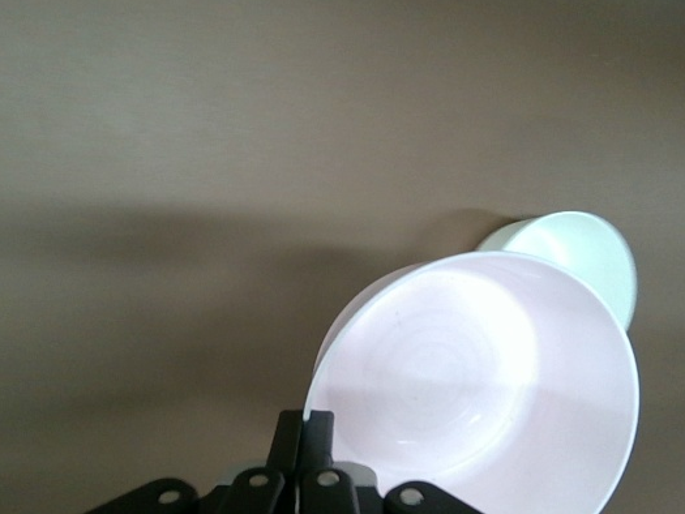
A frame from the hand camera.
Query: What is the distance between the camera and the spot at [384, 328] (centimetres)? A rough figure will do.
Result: Roughly 20 centimetres
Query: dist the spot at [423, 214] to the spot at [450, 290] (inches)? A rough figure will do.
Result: Roughly 6 inches
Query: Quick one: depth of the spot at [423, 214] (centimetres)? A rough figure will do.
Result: Roughly 33 centimetres
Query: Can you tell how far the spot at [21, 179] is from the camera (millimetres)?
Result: Roughly 257 millimetres
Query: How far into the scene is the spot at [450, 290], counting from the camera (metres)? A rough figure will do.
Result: Roughly 0.19 metres
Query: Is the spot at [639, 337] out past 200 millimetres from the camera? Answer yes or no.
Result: Yes
